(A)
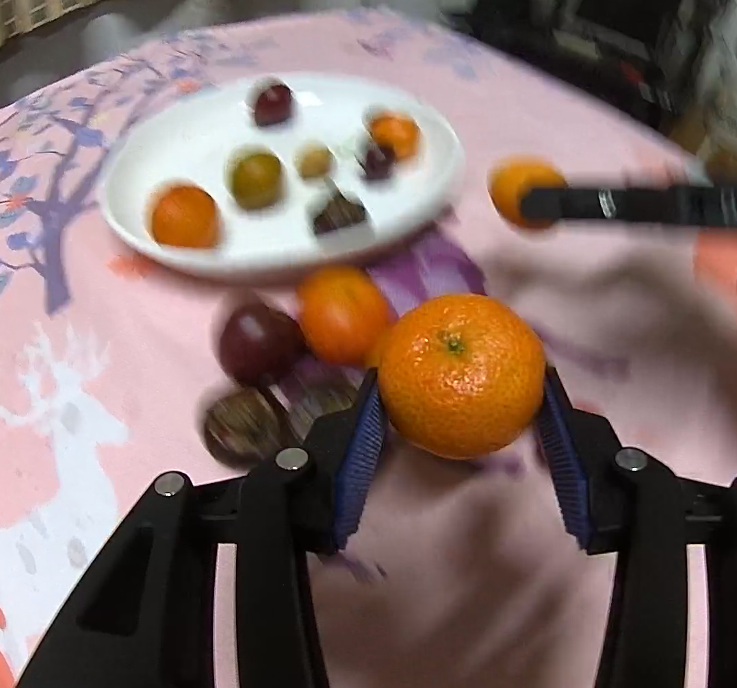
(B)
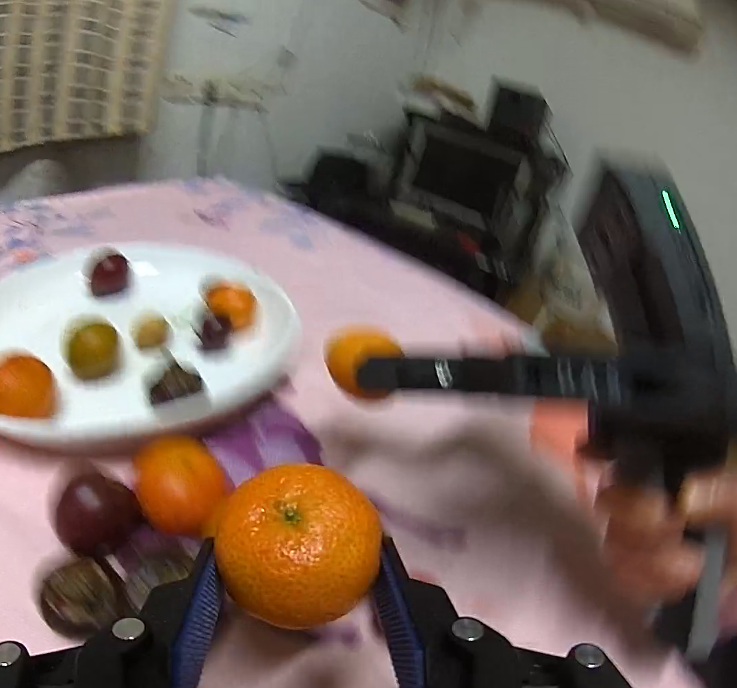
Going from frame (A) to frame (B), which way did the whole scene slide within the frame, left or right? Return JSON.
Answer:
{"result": "left"}
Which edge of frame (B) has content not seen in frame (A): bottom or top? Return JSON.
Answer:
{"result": "top"}
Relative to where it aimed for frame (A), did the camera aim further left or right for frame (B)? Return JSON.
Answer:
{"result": "right"}
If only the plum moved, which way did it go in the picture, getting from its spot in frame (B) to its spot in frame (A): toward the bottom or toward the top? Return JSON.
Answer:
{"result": "toward the top"}
